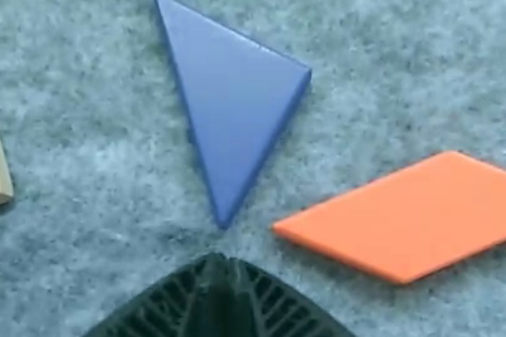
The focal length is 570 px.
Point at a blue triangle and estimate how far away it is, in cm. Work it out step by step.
Location: (232, 94)
Endpoints: (186, 111), (310, 78)
Size in the image = sqrt((310 - 186)**2 + (111 - 78)**2) = 128 px
Real size ~ 3.4 cm
Depth = focal length * real size / size in the image = 570 * 3.4 / 128 = 15.1 cm
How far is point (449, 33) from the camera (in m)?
0.163
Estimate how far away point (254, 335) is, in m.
0.106
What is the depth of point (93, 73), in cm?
16.0
